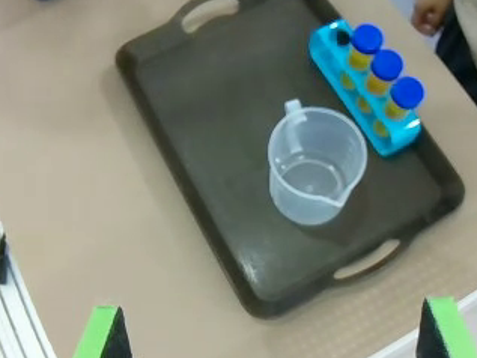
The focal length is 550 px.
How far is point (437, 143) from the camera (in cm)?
61.6
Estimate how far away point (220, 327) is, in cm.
57.3
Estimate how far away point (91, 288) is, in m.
0.588
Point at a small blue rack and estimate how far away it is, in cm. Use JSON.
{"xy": [330, 54], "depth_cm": 64.2}
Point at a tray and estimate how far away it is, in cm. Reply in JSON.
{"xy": [212, 84], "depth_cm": 68.3}
